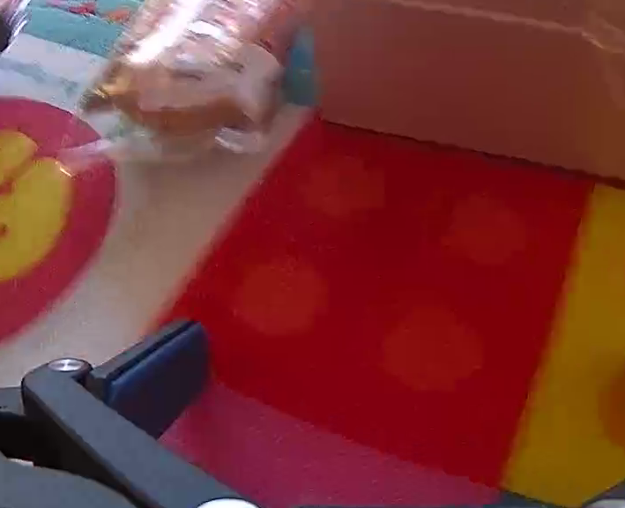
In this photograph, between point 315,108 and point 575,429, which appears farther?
point 315,108

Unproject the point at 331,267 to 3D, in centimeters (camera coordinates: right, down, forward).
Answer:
(0.5, 0.4, 17.9)

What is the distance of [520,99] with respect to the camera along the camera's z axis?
0.169m

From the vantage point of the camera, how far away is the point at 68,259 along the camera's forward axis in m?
0.191

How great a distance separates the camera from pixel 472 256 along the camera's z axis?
0.575 feet

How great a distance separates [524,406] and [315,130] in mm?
113

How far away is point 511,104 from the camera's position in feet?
0.562

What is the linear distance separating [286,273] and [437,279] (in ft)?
0.134

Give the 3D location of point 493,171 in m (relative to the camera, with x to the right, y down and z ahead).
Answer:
(0.054, -0.025, 0.192)

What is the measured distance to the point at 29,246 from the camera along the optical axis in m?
0.196

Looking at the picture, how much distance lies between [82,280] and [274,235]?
59 mm

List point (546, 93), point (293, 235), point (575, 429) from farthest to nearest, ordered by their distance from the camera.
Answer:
point (293, 235) > point (546, 93) > point (575, 429)

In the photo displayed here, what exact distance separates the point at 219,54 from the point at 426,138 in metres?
0.068

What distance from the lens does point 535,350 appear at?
0.155 m

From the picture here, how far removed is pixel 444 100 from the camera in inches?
7.10

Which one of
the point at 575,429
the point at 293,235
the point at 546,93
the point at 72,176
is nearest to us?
the point at 575,429

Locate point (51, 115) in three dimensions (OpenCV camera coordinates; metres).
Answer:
(-0.102, -0.050, 0.238)

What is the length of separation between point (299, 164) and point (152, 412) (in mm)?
109

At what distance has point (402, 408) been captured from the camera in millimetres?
151

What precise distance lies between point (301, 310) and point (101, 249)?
66mm

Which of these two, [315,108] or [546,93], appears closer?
[546,93]

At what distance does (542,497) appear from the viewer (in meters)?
0.131
